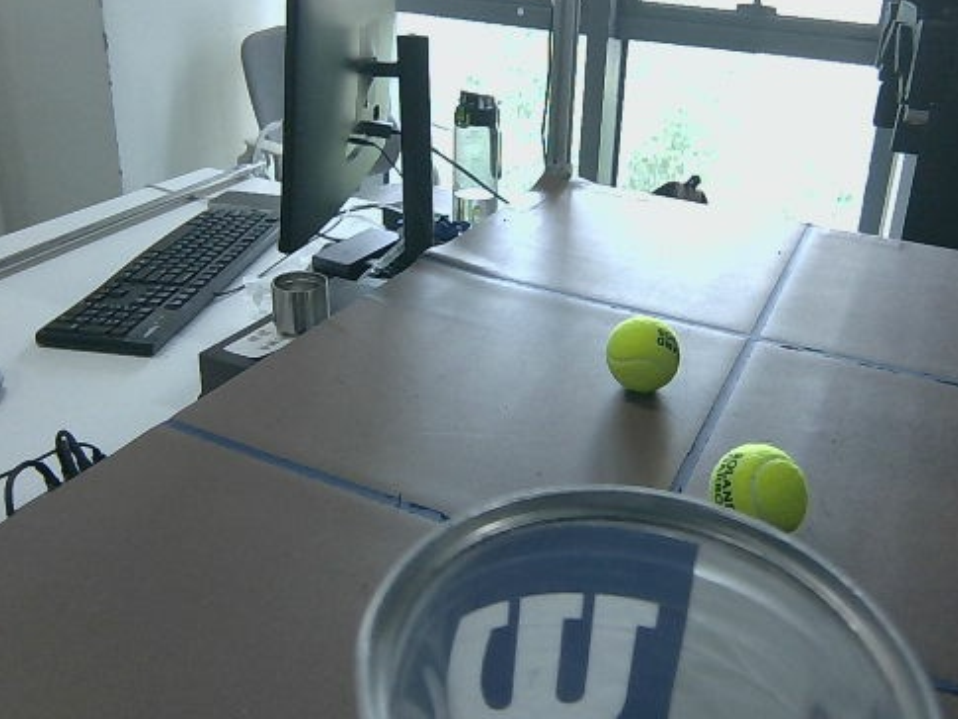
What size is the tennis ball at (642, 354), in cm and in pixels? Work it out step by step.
Actual size ≈ 6.6 cm
Opposite edges: (642, 317), (642, 392)
Apparent size = 392 - 317 = 75 px
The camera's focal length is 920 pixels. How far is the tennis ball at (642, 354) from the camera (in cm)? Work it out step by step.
Distance from the camera = focal length · actual size / apparent size = 920 · 6.6 / 75 = 81.0 cm
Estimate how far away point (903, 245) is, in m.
1.235
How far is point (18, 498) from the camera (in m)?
0.762
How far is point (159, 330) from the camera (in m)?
1.060
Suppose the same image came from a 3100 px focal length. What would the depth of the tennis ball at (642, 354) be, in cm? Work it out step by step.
Distance from the camera = focal length · actual size / apparent size = 3100 · 6.6 / 75 = 272.8 cm
